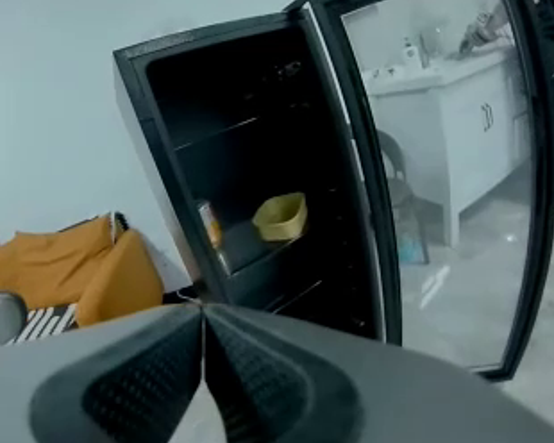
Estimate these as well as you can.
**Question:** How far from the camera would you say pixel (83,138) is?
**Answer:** It's about 95.6 centimeters away.

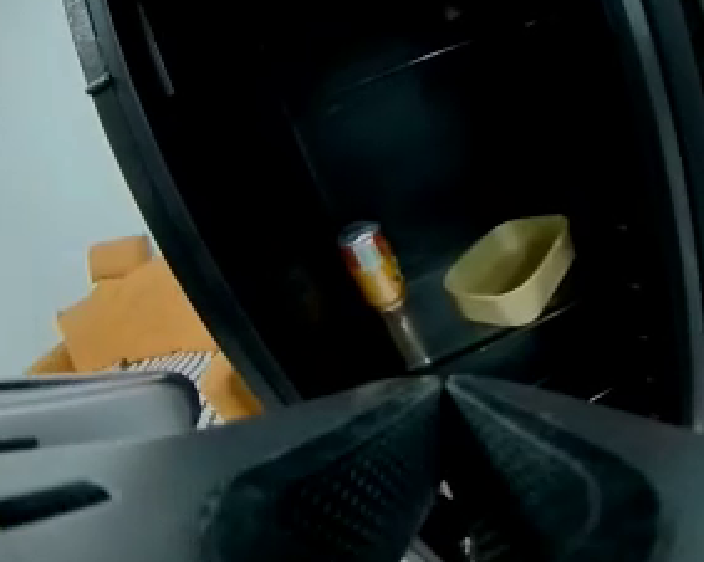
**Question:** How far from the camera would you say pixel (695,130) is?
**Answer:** It's about 14.5 centimeters away.

